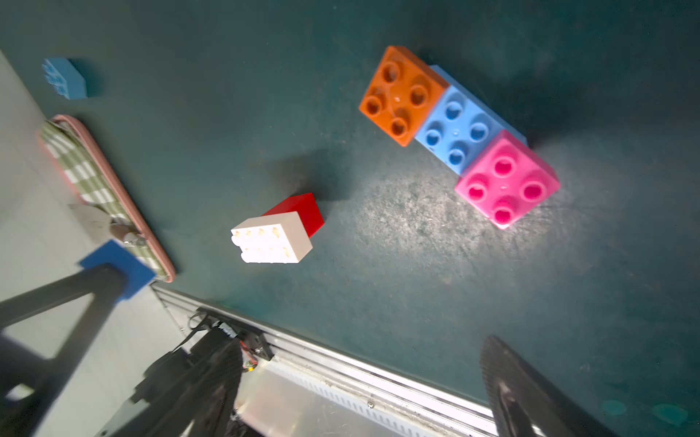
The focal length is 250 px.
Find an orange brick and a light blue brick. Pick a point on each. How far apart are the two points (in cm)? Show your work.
Orange brick: pixel (407, 88), depth ≈ 11.6 cm
Light blue brick: pixel (463, 125), depth ≈ 13.0 cm
Gap across the image ≈ 3.5 cm
Depth gap = 13.0 - 11.6 = 1.4 cm
Distance = sqrt(gap across the image^2 + depth gap^2) = sqrt(3.5^2 + 1.4^2) = 3.8 cm
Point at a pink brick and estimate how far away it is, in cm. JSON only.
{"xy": [509, 181], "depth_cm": 11.4}
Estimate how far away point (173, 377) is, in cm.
37.0
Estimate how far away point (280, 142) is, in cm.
21.9
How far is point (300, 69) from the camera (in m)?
0.18
